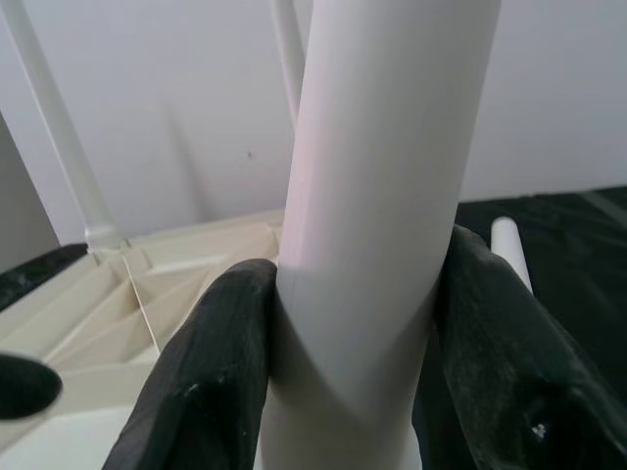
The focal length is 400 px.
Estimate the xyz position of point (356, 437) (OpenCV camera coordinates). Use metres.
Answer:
(0.009, 0.042, 0.079)

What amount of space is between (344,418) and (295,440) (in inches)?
0.48

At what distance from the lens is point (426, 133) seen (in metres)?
0.07

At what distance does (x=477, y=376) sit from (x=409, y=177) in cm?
3.5

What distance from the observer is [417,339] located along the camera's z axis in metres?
0.08

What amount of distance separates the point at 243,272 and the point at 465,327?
0.137 feet

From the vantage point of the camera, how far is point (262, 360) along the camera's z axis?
7.0cm

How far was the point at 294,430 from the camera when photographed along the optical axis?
8.1 cm

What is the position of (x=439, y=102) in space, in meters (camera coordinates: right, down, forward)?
(0.022, -0.022, 0.068)

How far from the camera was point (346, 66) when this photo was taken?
0.07 metres

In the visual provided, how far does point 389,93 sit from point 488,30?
0.02 m

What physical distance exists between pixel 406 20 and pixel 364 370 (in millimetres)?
63

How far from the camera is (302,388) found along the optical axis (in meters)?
0.08

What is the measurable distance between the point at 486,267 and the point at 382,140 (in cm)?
3.0

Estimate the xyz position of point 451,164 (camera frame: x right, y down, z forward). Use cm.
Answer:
(2.5, -1.2, 7.2)

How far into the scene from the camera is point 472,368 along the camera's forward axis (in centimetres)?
6.4

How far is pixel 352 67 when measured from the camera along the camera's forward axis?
0.07m

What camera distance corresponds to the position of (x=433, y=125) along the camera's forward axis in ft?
0.23
